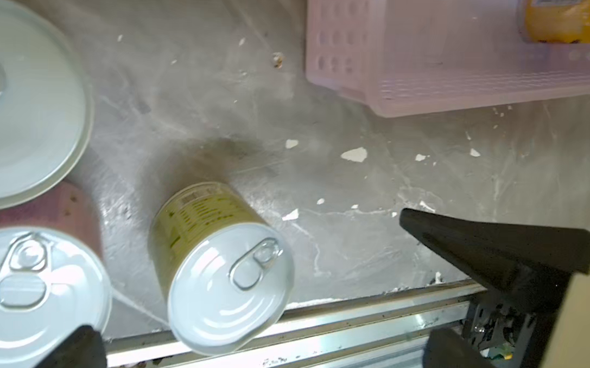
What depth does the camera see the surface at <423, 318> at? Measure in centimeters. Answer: 42.0 cm
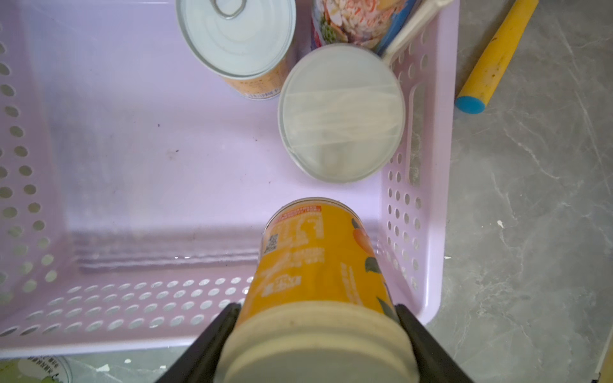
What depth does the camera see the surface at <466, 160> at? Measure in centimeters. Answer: 23.0 cm
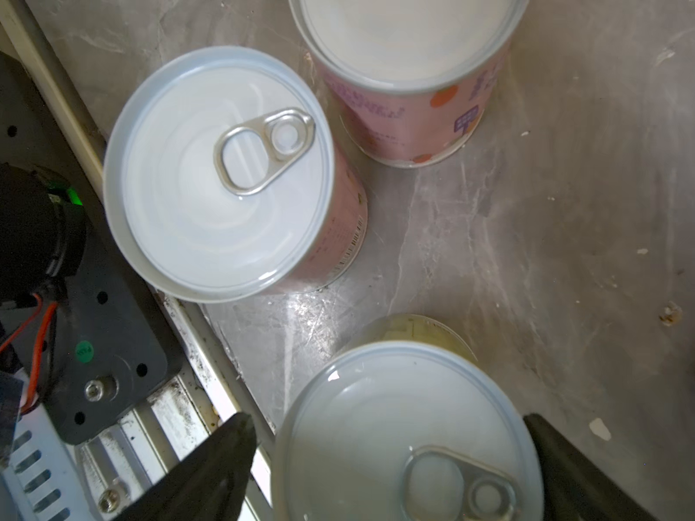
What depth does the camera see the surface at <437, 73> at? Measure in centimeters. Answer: 8.3 cm
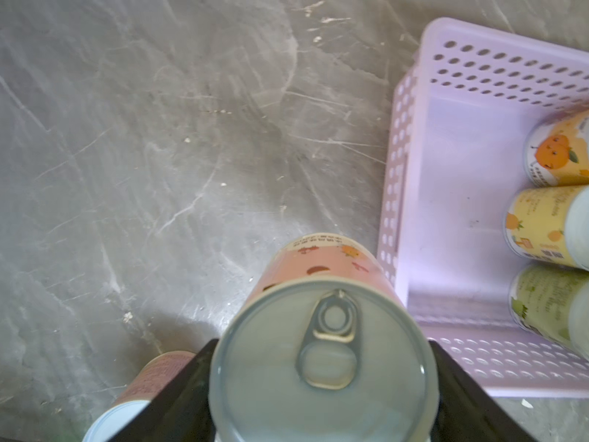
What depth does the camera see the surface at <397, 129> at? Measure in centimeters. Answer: 22.3 cm
